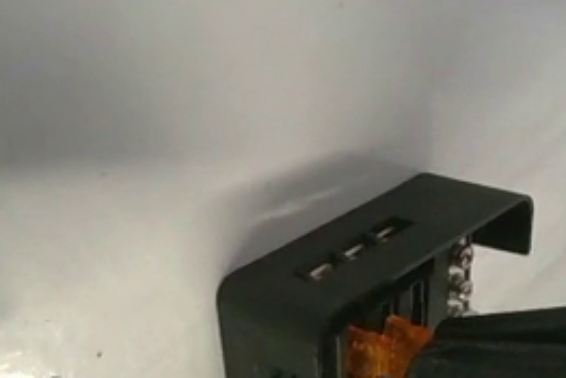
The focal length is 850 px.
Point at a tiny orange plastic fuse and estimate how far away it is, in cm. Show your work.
Location: (376, 355)
Edge pixels: (346, 365), (427, 342)
Apparent size = √((427 - 346)² + (365 - 342)²) = 84 px
Real size ≈ 2.0 cm
Distance = focal length · real size / apparent size = 850 · 2.0 / 84 = 20.2 cm
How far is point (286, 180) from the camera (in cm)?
20.6
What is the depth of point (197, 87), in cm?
17.9
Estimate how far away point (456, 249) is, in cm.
22.1
